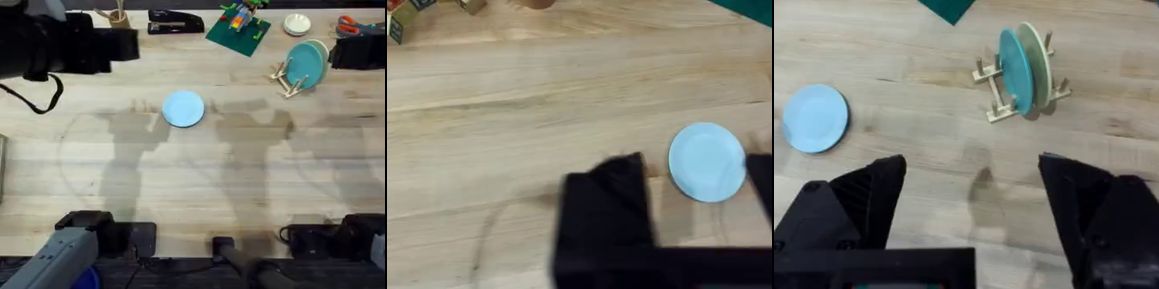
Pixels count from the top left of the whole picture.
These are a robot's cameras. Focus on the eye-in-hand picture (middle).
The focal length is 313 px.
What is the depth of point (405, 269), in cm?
37.4
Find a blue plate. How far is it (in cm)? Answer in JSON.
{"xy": [708, 162], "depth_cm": 45.1}
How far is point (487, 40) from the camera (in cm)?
45.6
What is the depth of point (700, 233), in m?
0.430
